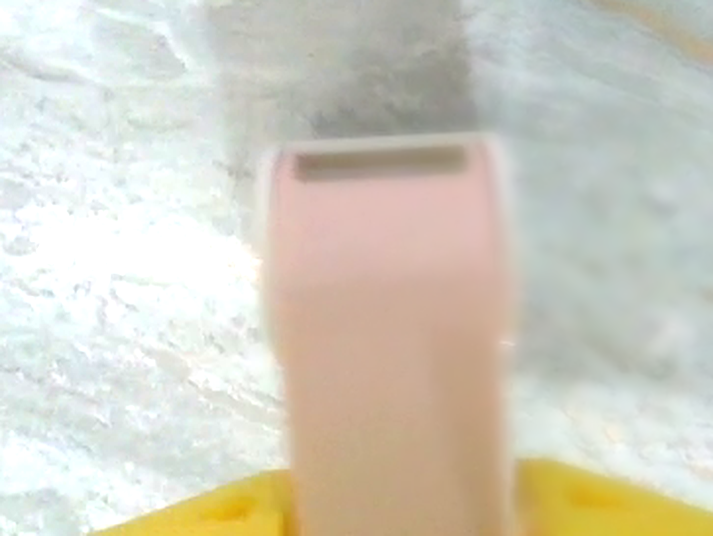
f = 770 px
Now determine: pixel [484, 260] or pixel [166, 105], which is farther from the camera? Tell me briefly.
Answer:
It would be pixel [166, 105].
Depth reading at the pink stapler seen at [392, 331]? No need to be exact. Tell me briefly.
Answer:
Roughly 8cm.
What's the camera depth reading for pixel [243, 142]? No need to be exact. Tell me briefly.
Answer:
Approximately 10cm.
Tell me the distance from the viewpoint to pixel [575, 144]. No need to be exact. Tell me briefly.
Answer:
About 10cm.
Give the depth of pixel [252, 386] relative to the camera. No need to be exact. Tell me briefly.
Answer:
Roughly 12cm from the viewpoint.
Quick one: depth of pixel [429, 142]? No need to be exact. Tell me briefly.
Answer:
Around 9cm.
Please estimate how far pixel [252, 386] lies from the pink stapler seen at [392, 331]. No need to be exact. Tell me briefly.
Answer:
About 5cm.
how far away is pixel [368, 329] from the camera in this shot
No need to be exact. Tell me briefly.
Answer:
Estimated at 8cm.
